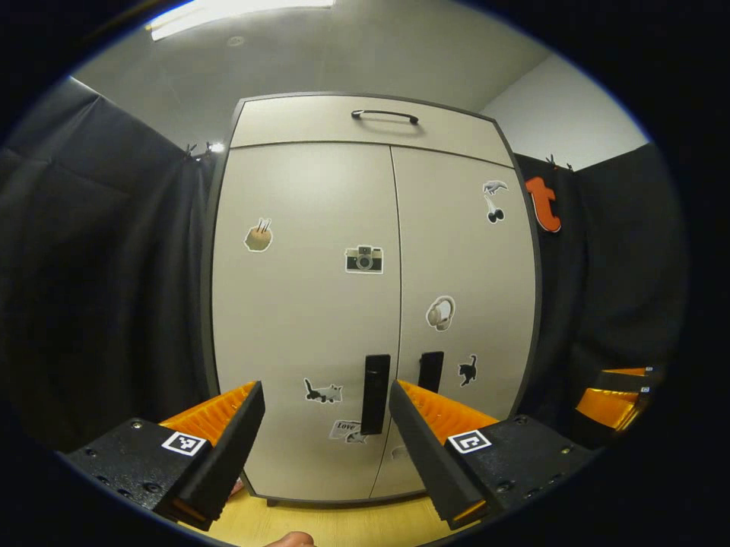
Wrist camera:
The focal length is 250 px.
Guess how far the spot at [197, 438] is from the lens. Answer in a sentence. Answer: The z-distance from the camera to the spot at [197, 438] is 5.3 centimetres.
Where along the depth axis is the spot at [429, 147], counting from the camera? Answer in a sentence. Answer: From the lens, the spot at [429, 147] is about 43.1 centimetres away.
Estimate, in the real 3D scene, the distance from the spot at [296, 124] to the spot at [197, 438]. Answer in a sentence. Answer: The spot at [296, 124] and the spot at [197, 438] sit about 53.7 centimetres from each other.
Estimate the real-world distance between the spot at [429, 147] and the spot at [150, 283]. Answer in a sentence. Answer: The Euclidean distance from the spot at [429, 147] to the spot at [150, 283] measures 77.2 centimetres.
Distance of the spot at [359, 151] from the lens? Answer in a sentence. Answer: Looking through the camera, the spot at [359, 151] is about 41.1 centimetres away.
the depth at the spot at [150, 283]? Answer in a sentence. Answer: The camera depth at the spot at [150, 283] is 45.6 centimetres.
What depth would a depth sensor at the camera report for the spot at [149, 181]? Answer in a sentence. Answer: Seen from the camera, the spot at [149, 181] lies at a depth of 42.4 centimetres.
